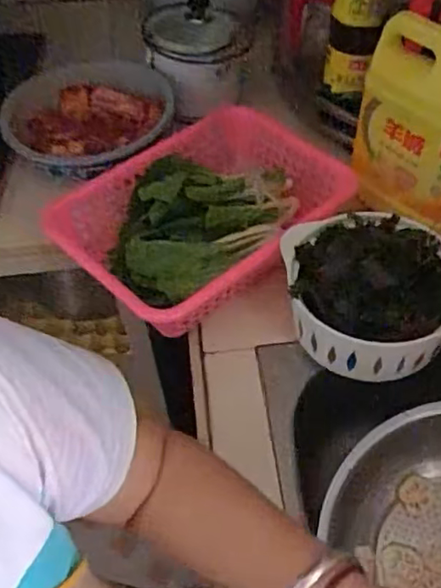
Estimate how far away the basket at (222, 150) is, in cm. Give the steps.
Endpoints: (100, 283), (297, 135)
Real span ≈ 28.1 cm
Span in pixels = √((297 − 100)² + (283 − 135)²) = 246 px
Focal length ≈ 600 px
Depth = focal length × real span ÷ span in pixels = 600 × 28.1 ÷ 246 = 68.5 cm
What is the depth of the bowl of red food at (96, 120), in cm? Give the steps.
Endpoints: (15, 152), (165, 77)
Real span ≈ 21.8 cm
Span in pixels = √((165 − 15)² + (152 − 77)²) = 168 px
Depth = focal length × real span ÷ span in pixels = 600 × 21.8 ÷ 168 = 77.9 cm
